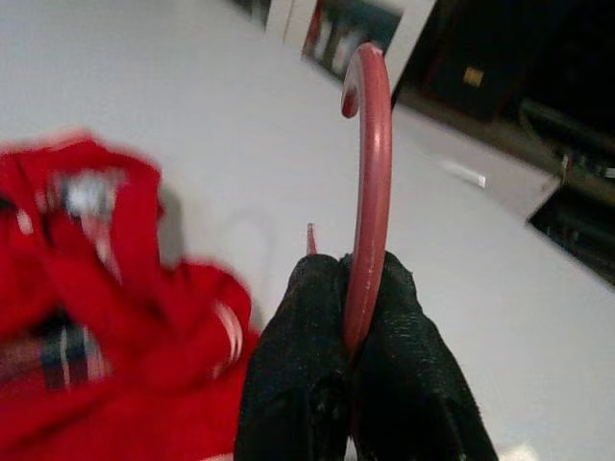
depth check: point <370, 370> beyond point <341, 25>?
No
Between point <370, 370> and point <240, 14>, how far is it? Report lengths in centimetres. Leave out the unit.
106.6
For this image, determine the depth of point <406, 44>. Report lengths in centimetres. Leave out the unit.
102.5
